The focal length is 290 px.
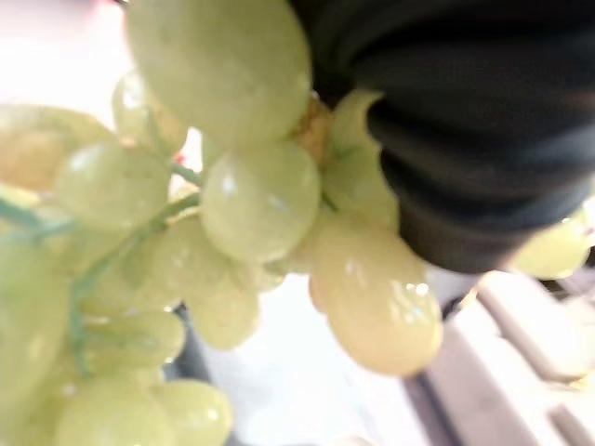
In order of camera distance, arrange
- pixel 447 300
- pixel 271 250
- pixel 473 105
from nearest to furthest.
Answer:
pixel 473 105 → pixel 271 250 → pixel 447 300

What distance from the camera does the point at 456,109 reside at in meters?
0.048

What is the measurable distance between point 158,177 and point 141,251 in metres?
0.023

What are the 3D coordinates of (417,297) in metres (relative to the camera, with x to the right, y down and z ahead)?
(0.027, 0.014, 0.069)

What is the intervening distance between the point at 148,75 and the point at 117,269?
4.5cm

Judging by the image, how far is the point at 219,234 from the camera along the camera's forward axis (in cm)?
6.4

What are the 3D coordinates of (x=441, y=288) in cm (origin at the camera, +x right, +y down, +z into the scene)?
(3.8, 1.3, 8.1)

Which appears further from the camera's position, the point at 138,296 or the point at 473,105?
the point at 138,296

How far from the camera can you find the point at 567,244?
117mm

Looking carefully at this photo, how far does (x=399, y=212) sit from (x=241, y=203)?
4.2 cm

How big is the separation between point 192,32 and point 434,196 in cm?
5.1

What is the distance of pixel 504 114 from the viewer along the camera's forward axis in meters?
0.041

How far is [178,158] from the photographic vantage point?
0.066 metres

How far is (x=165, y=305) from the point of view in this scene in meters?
0.077

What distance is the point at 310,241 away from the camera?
3.07 inches

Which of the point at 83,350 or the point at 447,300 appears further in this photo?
the point at 447,300

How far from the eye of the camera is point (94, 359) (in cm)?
6.6

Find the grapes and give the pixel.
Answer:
(250,201)
